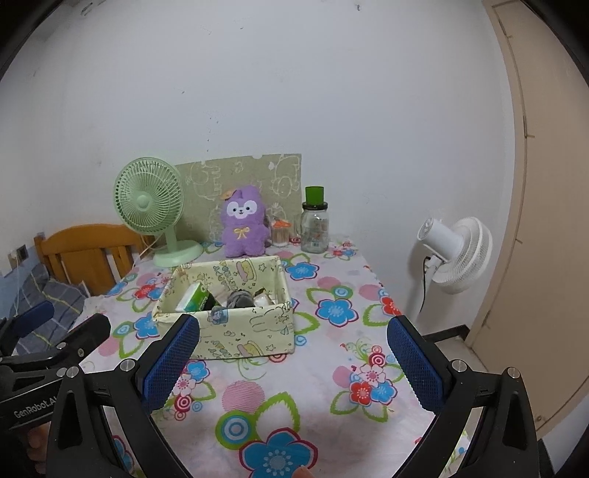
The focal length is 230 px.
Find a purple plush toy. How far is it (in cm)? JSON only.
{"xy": [246, 233], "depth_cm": 63.3}
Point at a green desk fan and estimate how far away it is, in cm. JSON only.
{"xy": [148, 186], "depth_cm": 47.2}
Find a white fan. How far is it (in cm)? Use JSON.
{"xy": [461, 248], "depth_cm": 60.7}
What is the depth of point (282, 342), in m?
0.307
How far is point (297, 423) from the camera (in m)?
0.216
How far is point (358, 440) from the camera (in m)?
0.187
